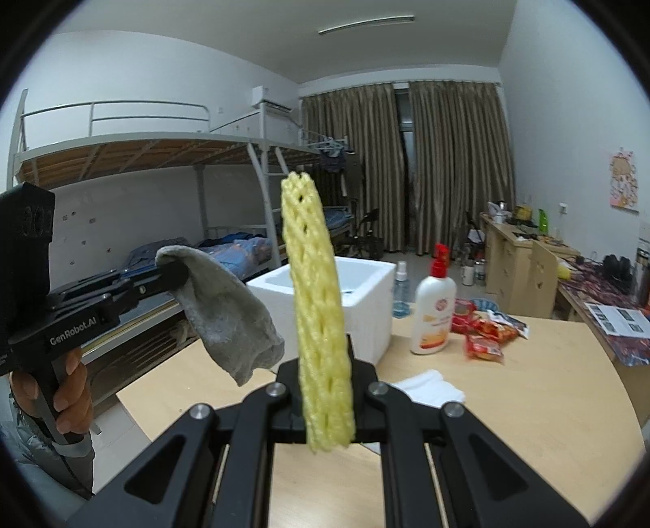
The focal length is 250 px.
- range delta pixel (509, 397) minus pixel (335, 469): 0.05 meters
- range delta pixel (362, 94) minus pixel (219, 176): 0.53 meters
- range delta pixel (427, 180) minus pixel (523, 196): 0.92 meters
- pixel (417, 166) depth value: 3.19 meters
- dist pixel (523, 196) to pixel (362, 94): 2.80 meters
